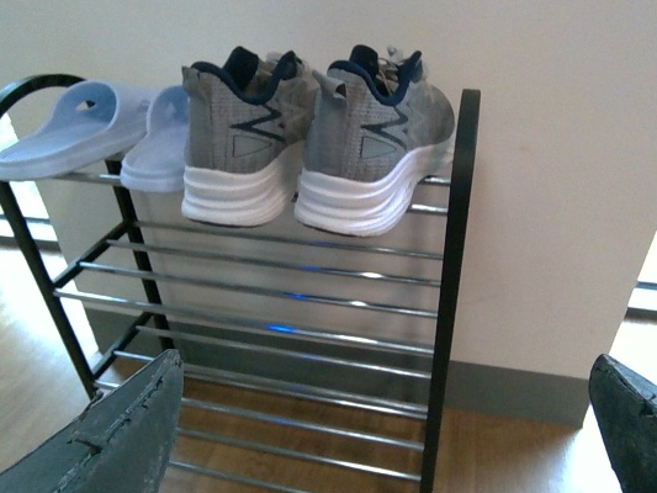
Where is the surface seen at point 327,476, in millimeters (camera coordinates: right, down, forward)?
(-2, 355, 748)

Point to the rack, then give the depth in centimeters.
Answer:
(446, 325), 43.3 centimeters

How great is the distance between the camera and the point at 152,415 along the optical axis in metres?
0.084

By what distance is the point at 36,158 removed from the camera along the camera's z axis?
0.444 metres

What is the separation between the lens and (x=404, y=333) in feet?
2.374

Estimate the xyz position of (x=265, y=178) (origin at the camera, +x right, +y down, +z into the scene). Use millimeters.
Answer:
(-49, -53, 388)

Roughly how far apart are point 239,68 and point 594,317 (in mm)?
530

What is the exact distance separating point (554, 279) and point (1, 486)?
2.053 feet

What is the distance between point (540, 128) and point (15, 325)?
1.259 metres

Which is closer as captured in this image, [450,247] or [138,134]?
[450,247]

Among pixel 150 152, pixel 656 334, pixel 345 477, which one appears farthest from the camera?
pixel 656 334

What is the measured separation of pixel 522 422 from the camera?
78.1 centimetres

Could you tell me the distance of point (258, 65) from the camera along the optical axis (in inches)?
15.49

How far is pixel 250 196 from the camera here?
38.5cm

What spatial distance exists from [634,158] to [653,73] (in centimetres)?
8.7

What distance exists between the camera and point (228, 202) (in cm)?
38.3

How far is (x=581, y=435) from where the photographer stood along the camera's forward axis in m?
0.754

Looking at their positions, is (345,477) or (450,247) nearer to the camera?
(450,247)
